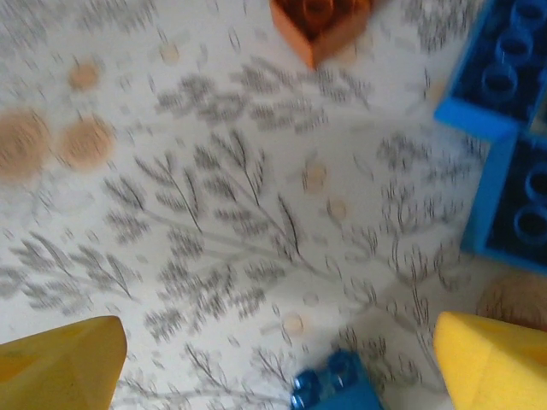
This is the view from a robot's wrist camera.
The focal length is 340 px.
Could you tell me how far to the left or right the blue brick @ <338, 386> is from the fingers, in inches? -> right 0.8
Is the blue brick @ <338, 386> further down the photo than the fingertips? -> yes
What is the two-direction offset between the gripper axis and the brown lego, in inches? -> right 0.7, up 3.2
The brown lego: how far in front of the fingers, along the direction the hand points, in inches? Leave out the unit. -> 3.6
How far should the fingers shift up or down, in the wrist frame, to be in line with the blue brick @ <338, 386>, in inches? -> down 1.4
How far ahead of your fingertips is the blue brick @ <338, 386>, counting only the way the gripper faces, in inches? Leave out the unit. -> 0.3
